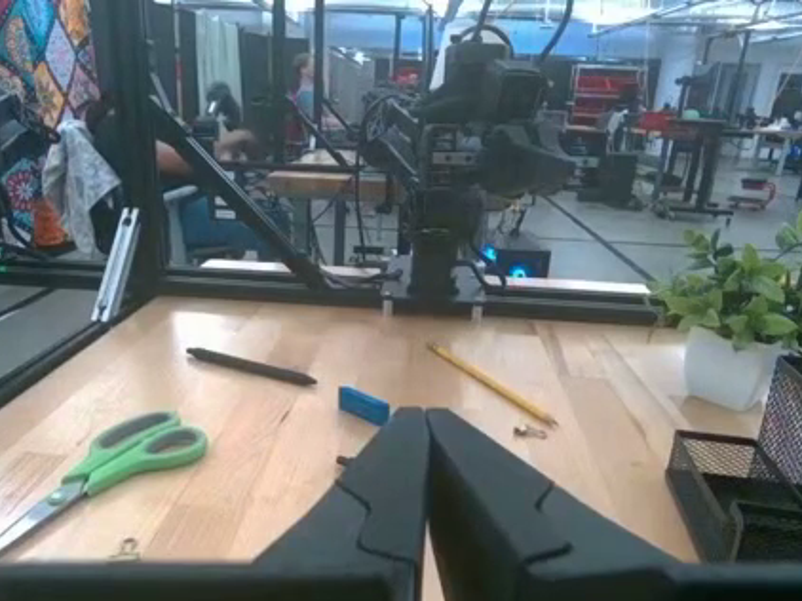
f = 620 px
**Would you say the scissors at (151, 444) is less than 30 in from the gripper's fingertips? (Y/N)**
Y

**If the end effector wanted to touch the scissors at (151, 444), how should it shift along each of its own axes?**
6.5 in left, 6.5 in down, 11.2 in forward

